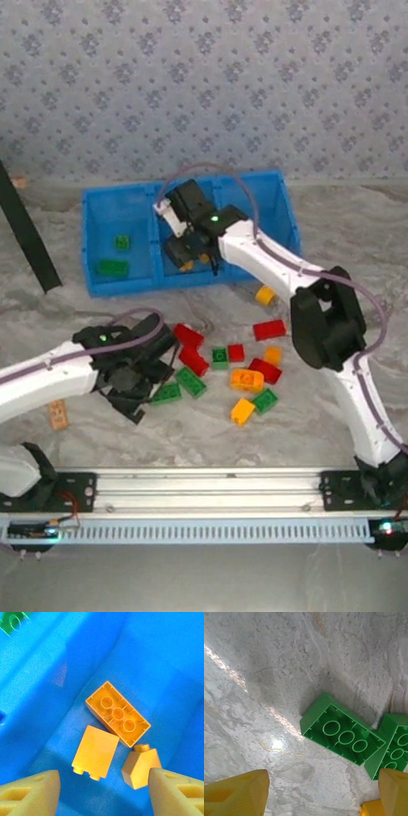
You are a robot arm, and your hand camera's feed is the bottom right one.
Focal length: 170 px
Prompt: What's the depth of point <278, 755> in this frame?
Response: The depth is 0.153 metres.

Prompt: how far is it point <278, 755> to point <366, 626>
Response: Around 0.124 metres.

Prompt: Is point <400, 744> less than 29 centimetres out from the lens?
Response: Yes

